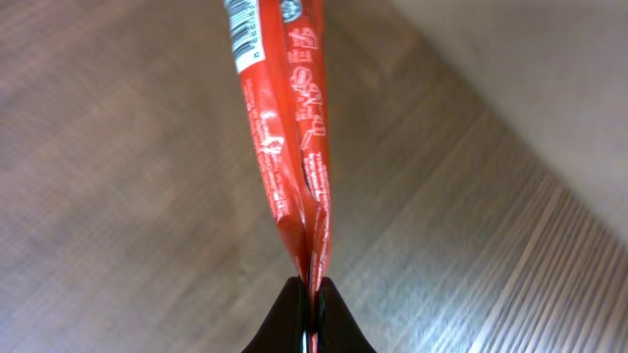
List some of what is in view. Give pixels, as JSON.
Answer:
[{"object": "red wrapper", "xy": [289, 147]}]

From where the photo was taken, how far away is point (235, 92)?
5.74 inches

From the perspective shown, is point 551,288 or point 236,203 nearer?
point 236,203

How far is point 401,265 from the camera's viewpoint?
15.2 centimetres

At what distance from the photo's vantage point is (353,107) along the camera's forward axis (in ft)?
0.529

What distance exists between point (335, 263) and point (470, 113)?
0.117 meters

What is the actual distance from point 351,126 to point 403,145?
1.18 inches

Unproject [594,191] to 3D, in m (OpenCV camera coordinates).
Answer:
(0.171, 0.010, 0.191)

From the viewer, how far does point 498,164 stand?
0.181 metres

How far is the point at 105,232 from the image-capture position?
121 millimetres

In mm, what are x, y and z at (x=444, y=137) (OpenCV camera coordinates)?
(73, -21, 174)

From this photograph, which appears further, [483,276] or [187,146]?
[483,276]

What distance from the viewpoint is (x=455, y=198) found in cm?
16.8

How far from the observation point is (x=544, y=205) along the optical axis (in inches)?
7.28

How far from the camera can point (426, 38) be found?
7.21 inches

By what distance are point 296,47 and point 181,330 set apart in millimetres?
111

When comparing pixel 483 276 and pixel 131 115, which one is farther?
pixel 483 276

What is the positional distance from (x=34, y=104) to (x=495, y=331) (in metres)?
0.231
